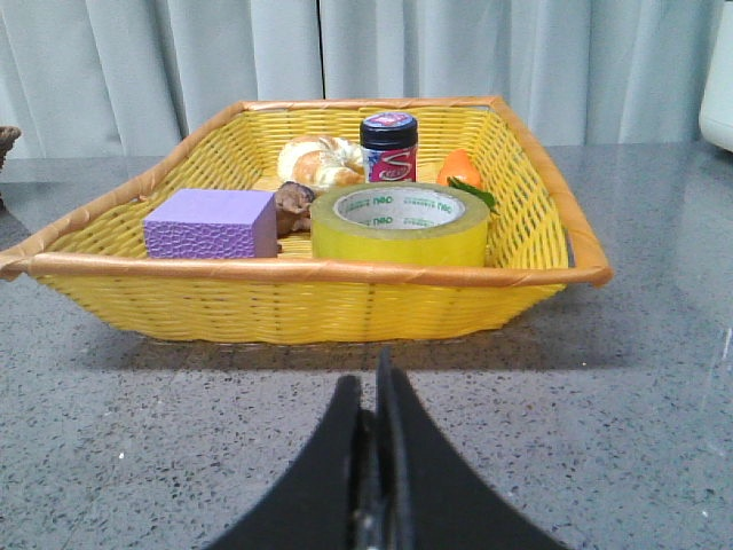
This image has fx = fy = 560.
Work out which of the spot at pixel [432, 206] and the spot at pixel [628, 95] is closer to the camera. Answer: the spot at pixel [432, 206]
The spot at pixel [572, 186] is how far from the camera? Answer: 22.3 inches
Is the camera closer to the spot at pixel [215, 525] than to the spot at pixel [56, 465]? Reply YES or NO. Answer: YES
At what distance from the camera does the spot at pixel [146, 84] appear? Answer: 28.9 inches
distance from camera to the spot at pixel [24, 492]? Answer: 8.8 inches
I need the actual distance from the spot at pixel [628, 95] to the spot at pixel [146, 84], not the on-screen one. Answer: 23.8 inches
